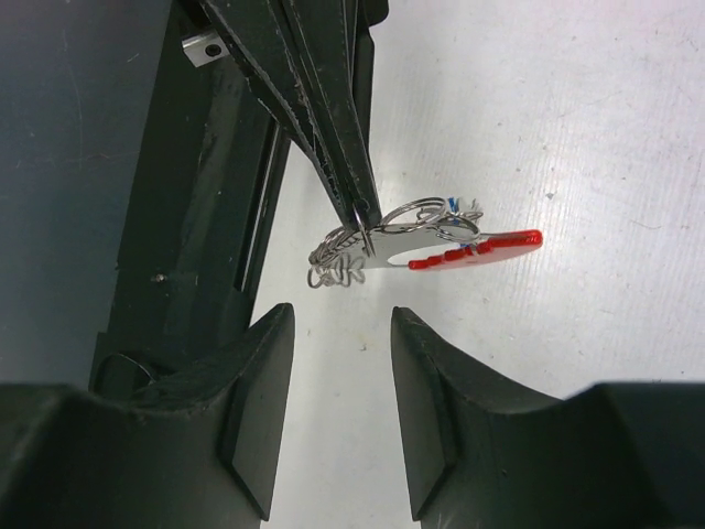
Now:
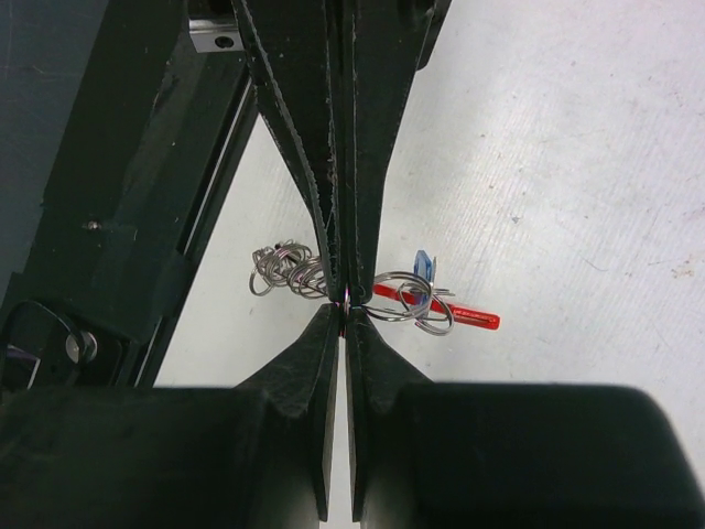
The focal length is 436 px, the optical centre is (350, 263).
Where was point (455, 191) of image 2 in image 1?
[483, 181]
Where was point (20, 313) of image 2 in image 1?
[107, 368]
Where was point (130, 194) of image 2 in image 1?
[188, 244]
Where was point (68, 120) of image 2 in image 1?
[131, 191]
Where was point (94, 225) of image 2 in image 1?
[161, 277]
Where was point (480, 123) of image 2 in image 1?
[495, 113]
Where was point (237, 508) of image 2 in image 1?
on the gripper
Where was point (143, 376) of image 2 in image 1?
hidden
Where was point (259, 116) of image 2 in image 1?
[290, 152]
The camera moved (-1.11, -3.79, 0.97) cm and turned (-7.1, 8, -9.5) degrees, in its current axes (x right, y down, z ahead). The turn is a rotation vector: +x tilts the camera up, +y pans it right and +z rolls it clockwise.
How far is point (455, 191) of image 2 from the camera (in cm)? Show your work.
Match in image 1: (483, 181)
Lens distortion: small
Corrected for the turn = (483, 181) rotated by (7.1, -8, 9.5) degrees = (438, 146)
Disparity in y = 146 - 191 = -45 px
Pixels from centre = 146 - 263 = -117 px
Depth = (focal length · move down - pixels from centre · move ahead) / disparity = (436 · (-3.79) - (-117) · 0.97) / (-45) = (-1652.44 - (-113.49)) / (-45) = -1538.95 / (-45) = 34.2 cm
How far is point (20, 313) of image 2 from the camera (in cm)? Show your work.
Match in image 1: (107, 368)
Lens distortion: small
Corrected for the turn = (107, 368) rotated by (7.1, -8, 9.5) degrees = (14, 270)
Disparity in y = 270 - 313 = -43 px
Pixels from centre = 270 - 263 = 7 px
Depth = (focal length · move down - pixels from centre · move ahead) / disparity = (436 · (-3.79) - 7 · 0.97) / (-43) = (-1652.44 - 6.79) / (-43) = -1659.23 / (-43) = 38.6 cm
